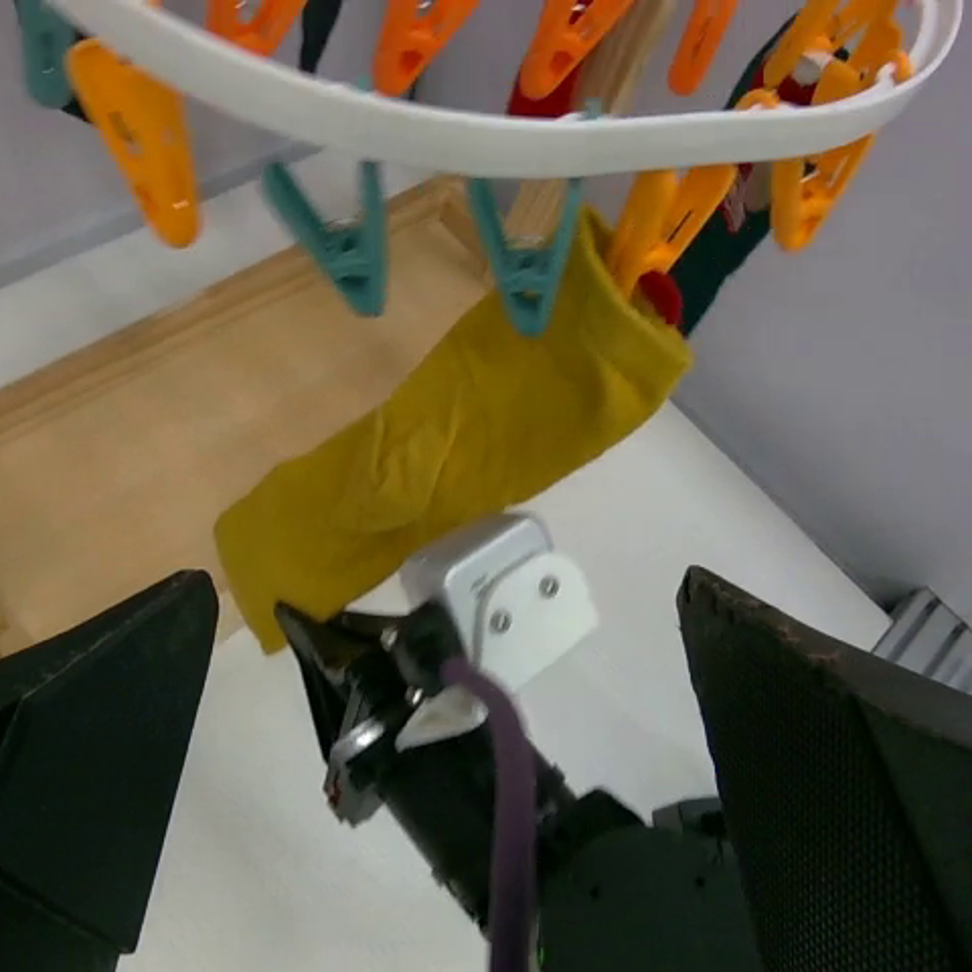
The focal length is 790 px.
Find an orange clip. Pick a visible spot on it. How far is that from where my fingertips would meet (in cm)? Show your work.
Where the fingertips would meet: pixel (438, 589), depth ~ 14.9 cm
Orange clip: pixel (136, 112), depth ~ 20.8 cm
Ahead = object depth - fingertip depth = 20.8 - 14.9 = 5.9 cm
Right of the fingertips ~ -8.0 cm
Down from the fingertips ~ -11.8 cm
Straight-line distance = sqrt(ahead**2 + right**2 + down**2) = sqrt(5.9**2 + (-8.0)**2 + (-11.8)**2) = 15.4 cm
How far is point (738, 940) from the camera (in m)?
0.187
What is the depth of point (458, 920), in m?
0.517
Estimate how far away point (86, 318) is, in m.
0.664
